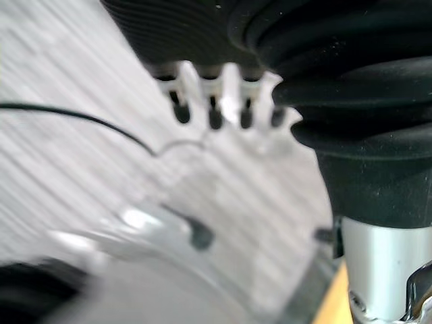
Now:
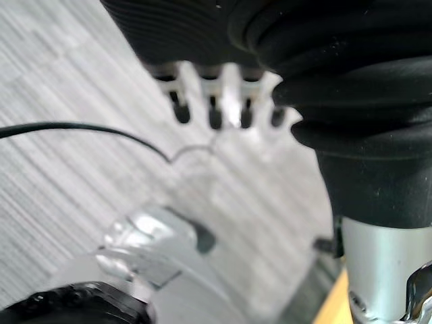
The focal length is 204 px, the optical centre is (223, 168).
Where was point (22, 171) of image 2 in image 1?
[9, 176]
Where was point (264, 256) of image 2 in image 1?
[264, 249]
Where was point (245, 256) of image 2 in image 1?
[245, 251]
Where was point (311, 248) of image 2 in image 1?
[312, 238]
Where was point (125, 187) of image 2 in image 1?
[117, 187]
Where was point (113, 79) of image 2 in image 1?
[97, 75]
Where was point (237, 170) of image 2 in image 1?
[232, 163]
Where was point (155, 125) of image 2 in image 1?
[145, 121]
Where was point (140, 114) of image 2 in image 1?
[127, 110]
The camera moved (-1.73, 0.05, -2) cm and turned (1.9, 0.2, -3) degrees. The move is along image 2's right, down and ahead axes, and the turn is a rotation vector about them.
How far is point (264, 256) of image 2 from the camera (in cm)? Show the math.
Same point in image 1: (264, 249)
Lens distortion: small
With the camera's turn undone = (264, 249) rotated by (-1.9, -0.2, 3) degrees = (259, 259)
Parallax in x = 259 − 264 = -5 px, too small to triangulate
Estimated depth ≈ 64.1 cm
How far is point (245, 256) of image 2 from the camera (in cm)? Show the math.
Same point in image 1: (245, 251)
Lens distortion: small
With the camera's turn undone = (245, 251) rotated by (-1.9, -0.2, 3) degrees = (240, 260)
Parallax in x = 240 − 245 = -5 px, too small to triangulate
Estimated depth ≈ 62.1 cm
